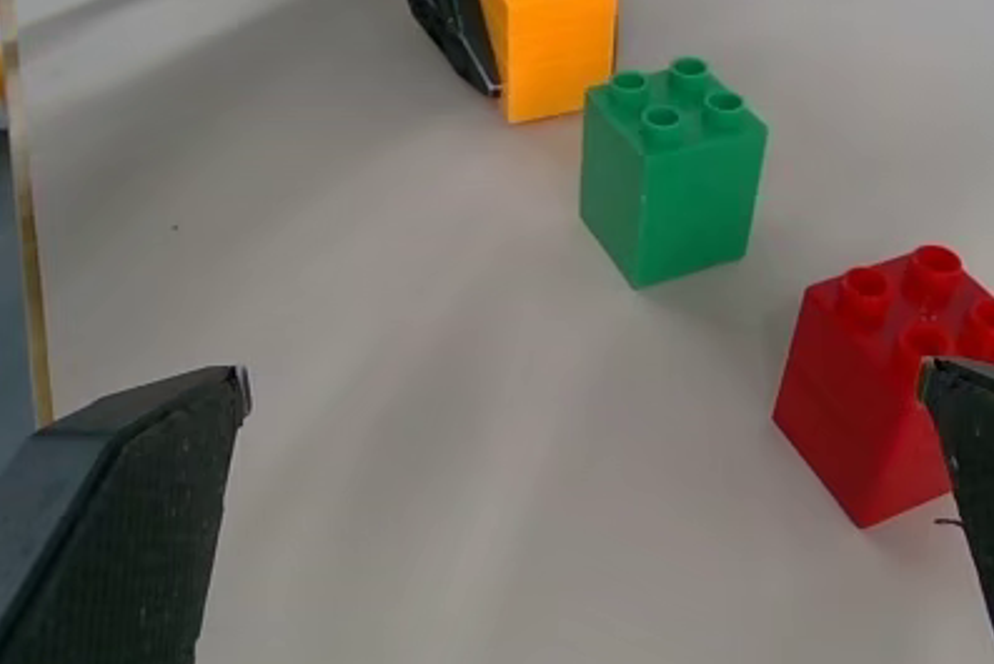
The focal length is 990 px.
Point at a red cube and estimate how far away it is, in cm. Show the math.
Pixel: (872, 321)
Edges: (812, 465), (975, 281)
Size in the image = √((975 − 812)² + (465 − 281)²) = 246 px
Real size ≈ 4.7 cm
Depth = focal length × real size ÷ size in the image = 990 × 4.7 ÷ 246 = 18.9 cm
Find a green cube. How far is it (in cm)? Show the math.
Pixel: (672, 159)
Edges: (674, 63), (674, 276)
Size in the image = 276 − 63 = 213 px
Real size ≈ 5.0 cm
Depth = focal length × real size ÷ size in the image = 990 × 5.0 ÷ 213 = 23.2 cm
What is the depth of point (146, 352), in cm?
22.1
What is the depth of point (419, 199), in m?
0.261
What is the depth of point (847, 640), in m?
0.172
